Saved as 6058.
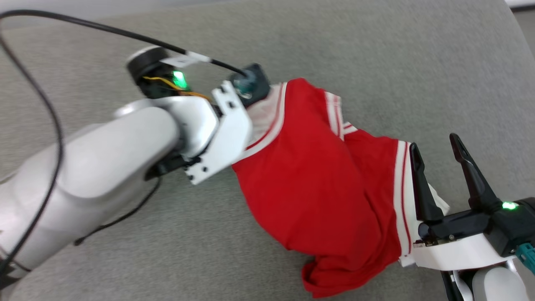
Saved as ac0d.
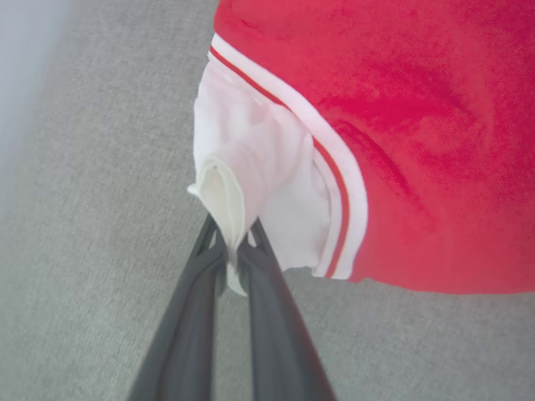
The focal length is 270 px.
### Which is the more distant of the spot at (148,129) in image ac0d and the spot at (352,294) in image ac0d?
the spot at (148,129) in image ac0d

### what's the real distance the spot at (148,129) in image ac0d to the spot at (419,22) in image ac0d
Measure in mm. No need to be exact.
175 mm

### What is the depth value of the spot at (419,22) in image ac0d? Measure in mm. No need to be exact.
146 mm

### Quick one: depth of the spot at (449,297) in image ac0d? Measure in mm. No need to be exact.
155 mm

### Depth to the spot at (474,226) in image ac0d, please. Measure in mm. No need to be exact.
143 mm

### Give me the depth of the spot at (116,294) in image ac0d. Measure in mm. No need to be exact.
184 mm

